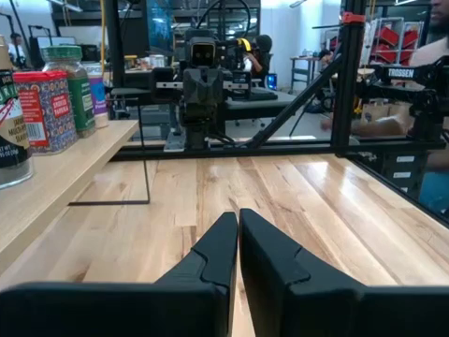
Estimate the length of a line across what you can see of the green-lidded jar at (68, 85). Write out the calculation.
Real span: about 11.2 cm
Opposite edges: (58, 46), (82, 137)
Apparent span = sqrt((82 - 58)^2 + (137 - 46)^2) = 94 px
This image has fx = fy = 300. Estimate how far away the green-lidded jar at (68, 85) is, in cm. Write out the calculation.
Depth = focal length * real span / apparent span = 300 * 11.2 / 94 = 35.7 cm
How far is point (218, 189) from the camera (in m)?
0.61
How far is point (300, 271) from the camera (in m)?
0.06
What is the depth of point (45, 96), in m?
0.31
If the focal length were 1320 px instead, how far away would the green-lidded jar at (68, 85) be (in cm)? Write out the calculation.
Depth = focal length * real span / apparent span = 1320 * 11.2 / 94 = 157.3 cm
